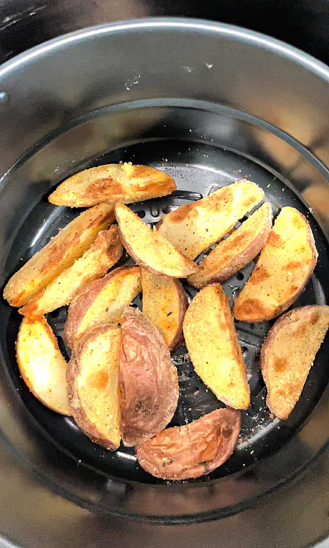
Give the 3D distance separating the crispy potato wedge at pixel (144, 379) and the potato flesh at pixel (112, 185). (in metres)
0.130m.

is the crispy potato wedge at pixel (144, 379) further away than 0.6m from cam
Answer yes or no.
No.

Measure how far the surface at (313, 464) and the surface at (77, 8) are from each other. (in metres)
0.303m.

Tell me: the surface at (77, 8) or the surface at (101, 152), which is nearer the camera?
The surface at (77, 8).

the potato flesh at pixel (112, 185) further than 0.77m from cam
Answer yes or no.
No.

